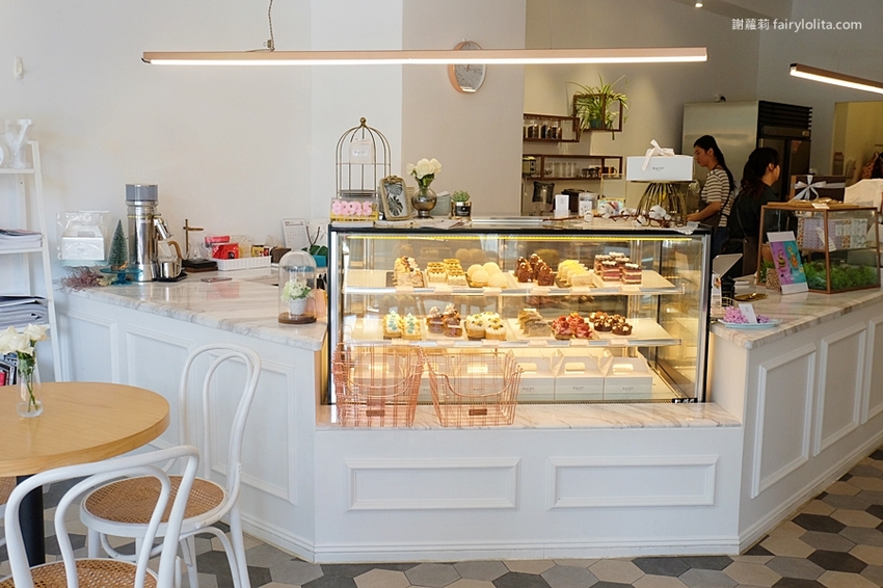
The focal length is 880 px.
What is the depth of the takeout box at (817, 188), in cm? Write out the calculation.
Edge pixels: (791, 186), (845, 188)
Actual span ~ 29.1 cm
Apparent span = sqrt((845 - 791)**2 + (188 - 186)**2) = 54 px
Distance from the camera = focal length * actual span / apparent span = 880 * 29.1 / 54 = 474.2 cm
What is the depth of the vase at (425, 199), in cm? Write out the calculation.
Edge pixels: (424, 175), (428, 218)
Actual span ~ 19.3 cm
Apparent span = sqrt((428 - 424)**2 + (218 - 175)**2) = 43 px
Distance from the camera = focal length * actual span / apparent span = 880 * 19.3 / 43 = 395.0 cm
